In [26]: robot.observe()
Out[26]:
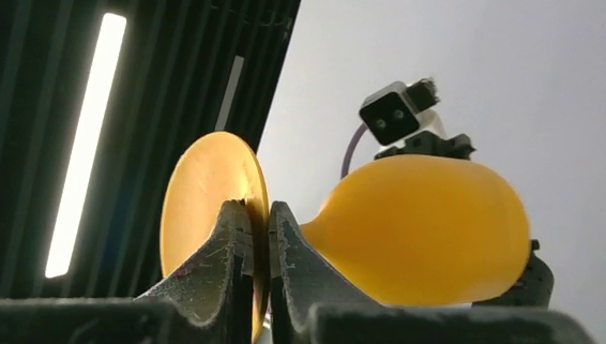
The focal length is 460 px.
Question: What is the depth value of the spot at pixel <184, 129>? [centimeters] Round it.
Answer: 244 centimeters or so.

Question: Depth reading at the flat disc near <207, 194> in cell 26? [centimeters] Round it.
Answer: 17 centimeters or so.

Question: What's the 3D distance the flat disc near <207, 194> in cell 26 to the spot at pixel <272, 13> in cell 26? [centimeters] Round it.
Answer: Just about 264 centimeters.

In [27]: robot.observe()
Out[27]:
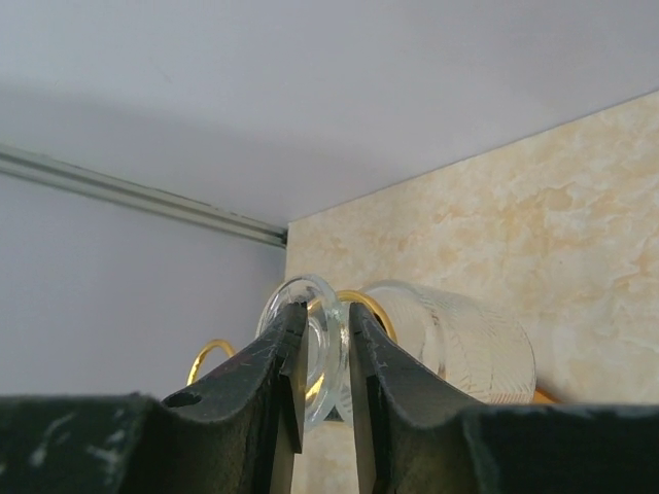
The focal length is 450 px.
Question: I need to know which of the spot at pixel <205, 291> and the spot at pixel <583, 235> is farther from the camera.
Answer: That's the spot at pixel <205, 291>.

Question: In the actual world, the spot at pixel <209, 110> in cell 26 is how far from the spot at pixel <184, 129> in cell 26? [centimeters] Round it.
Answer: Looks like 19 centimeters.

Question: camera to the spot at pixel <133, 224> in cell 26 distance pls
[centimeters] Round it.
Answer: It's 239 centimeters away.

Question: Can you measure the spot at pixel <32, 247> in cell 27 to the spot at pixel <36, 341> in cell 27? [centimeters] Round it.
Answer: Somewhere around 12 centimeters.

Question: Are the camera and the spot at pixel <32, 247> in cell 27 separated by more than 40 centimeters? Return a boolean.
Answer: true

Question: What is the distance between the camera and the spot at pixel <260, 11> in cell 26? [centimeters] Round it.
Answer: That's 255 centimeters.

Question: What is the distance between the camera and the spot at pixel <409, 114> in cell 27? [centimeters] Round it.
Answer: It's roughly 47 centimeters from the lens.

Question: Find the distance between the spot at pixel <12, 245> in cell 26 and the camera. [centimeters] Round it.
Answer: 182 centimeters, roughly.

